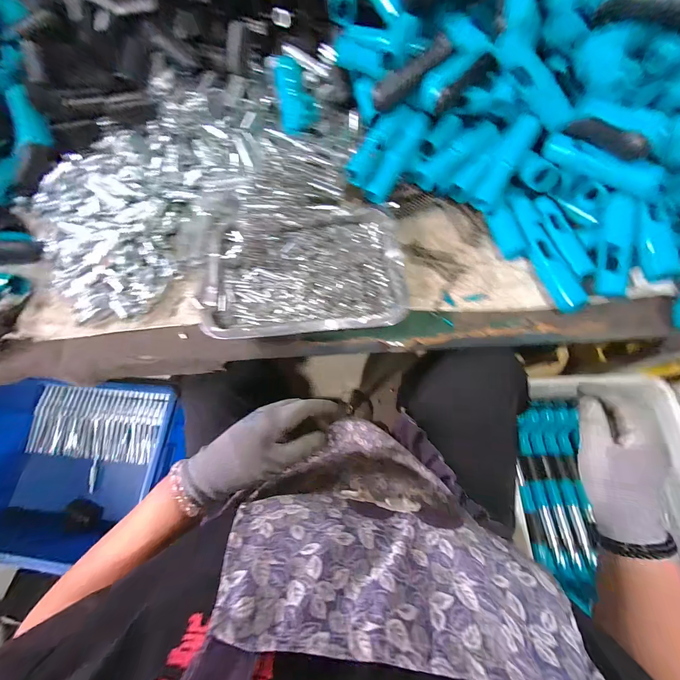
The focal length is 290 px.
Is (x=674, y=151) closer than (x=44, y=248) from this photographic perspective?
Yes

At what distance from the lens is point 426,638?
0.164m

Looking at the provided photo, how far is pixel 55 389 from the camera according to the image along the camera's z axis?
629 mm

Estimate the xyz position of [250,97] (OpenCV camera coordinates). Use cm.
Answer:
(-14.6, -39.8, 47.9)

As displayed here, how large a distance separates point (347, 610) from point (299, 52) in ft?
2.210

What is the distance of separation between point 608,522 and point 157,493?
0.452 meters

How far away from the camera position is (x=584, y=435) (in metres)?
0.316

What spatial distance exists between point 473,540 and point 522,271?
322 millimetres

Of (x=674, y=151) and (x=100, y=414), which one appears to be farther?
(x=100, y=414)

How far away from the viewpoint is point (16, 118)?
41.2 centimetres

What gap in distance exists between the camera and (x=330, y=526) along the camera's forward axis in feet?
0.722

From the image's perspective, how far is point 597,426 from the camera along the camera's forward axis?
1.020 ft

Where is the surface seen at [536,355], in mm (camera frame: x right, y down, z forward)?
(527, 41, 785)

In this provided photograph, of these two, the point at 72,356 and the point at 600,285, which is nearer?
the point at 600,285

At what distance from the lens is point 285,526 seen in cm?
22.2

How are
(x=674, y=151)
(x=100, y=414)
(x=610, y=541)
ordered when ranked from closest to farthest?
(x=610, y=541) < (x=674, y=151) < (x=100, y=414)

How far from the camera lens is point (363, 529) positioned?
223 mm

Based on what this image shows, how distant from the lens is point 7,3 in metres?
0.451

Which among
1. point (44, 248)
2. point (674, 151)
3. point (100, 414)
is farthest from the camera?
point (100, 414)

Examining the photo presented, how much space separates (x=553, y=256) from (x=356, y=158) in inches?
11.07

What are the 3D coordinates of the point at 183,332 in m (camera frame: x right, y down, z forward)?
(-0.203, -0.010, 0.380)

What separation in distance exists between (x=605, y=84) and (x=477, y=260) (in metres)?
0.238

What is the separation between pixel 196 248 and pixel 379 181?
0.862 ft
